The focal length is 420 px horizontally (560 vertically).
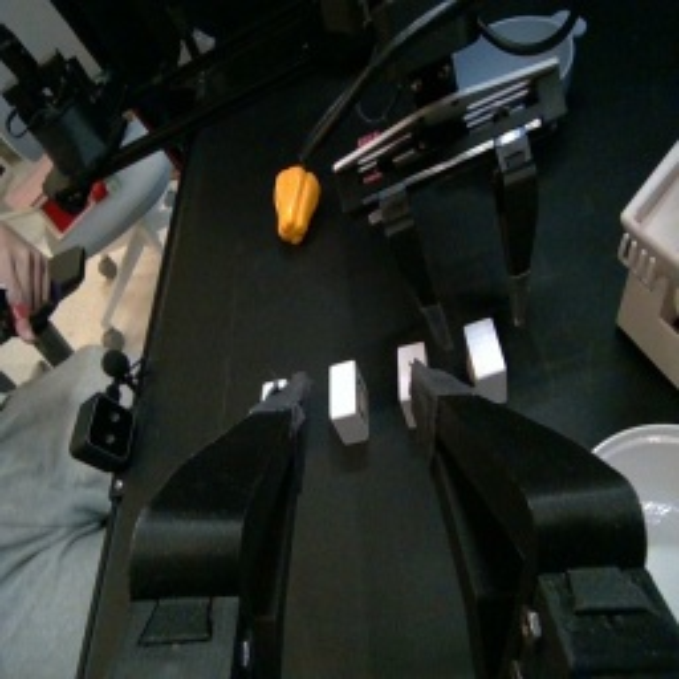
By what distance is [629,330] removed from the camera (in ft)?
0.918

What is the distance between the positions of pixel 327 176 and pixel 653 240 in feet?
1.148

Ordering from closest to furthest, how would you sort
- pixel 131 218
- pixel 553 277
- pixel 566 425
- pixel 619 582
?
1. pixel 619 582
2. pixel 566 425
3. pixel 553 277
4. pixel 131 218

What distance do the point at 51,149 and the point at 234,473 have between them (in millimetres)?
706

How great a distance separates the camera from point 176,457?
1.230ft

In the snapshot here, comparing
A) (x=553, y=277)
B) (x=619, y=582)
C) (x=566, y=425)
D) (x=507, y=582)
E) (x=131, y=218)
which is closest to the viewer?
(x=619, y=582)

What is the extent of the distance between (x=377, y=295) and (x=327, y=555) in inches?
6.98

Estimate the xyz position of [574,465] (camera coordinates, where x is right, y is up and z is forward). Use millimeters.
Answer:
(45, -18, 79)

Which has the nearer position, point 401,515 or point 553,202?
point 401,515

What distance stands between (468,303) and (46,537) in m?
0.496

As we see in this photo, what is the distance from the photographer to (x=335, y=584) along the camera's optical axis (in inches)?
10.93

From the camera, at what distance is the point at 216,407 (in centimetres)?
38.8

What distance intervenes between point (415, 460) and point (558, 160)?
0.257 m

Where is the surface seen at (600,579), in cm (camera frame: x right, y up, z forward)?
(4.5, -3.1, 7.0)

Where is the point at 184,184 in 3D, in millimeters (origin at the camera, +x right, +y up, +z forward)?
(-230, 174, 618)

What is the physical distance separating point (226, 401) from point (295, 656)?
0.590ft

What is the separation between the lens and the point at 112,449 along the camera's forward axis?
1.182 feet

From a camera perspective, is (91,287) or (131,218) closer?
(131,218)

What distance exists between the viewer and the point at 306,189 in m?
0.441

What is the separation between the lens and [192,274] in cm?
50.0

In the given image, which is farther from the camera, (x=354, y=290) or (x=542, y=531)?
(x=354, y=290)

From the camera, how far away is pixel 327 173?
50.1 centimetres

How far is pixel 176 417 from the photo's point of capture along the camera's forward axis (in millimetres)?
398
